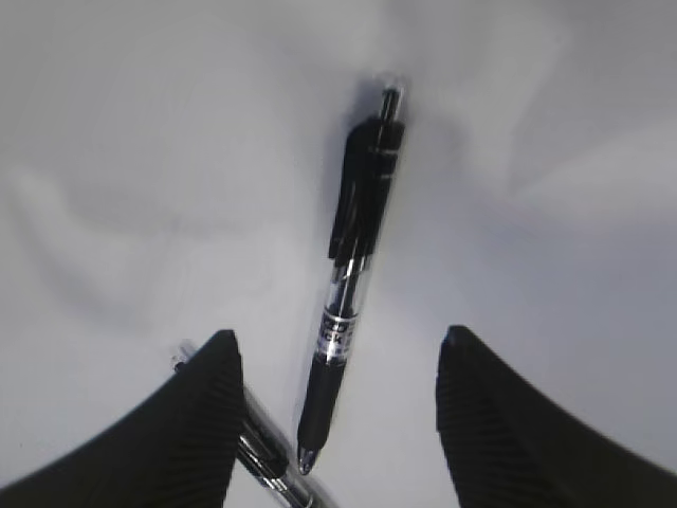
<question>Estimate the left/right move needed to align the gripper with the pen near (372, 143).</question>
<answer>right by 12 mm</answer>
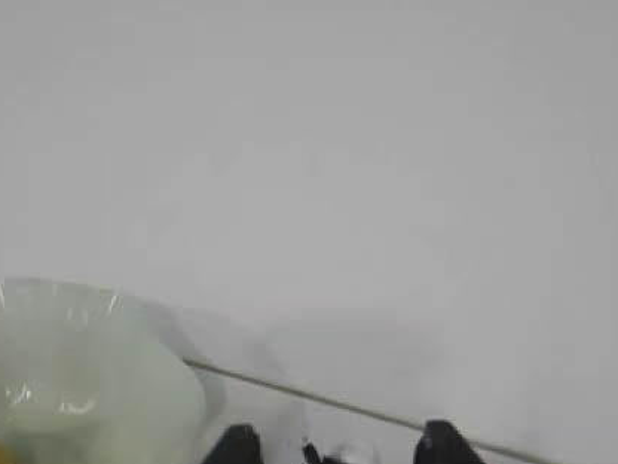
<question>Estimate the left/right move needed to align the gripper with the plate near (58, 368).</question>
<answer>left by 139 mm</answer>
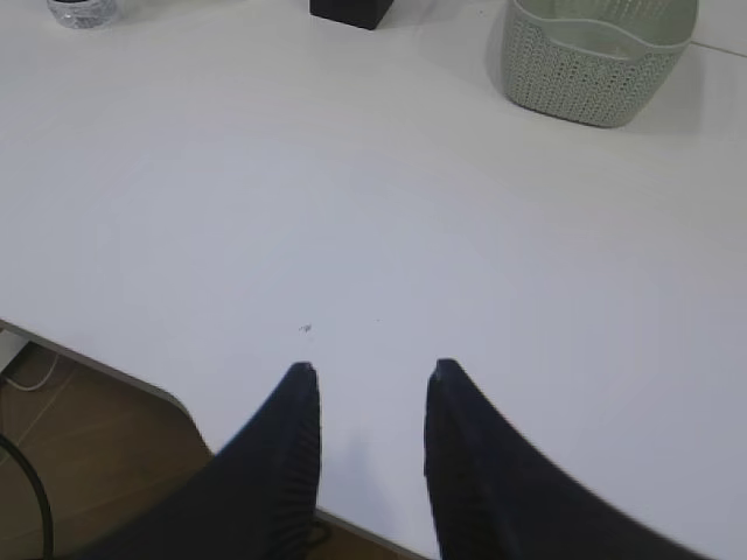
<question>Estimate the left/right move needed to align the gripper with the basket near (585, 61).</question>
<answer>right by 181 mm</answer>
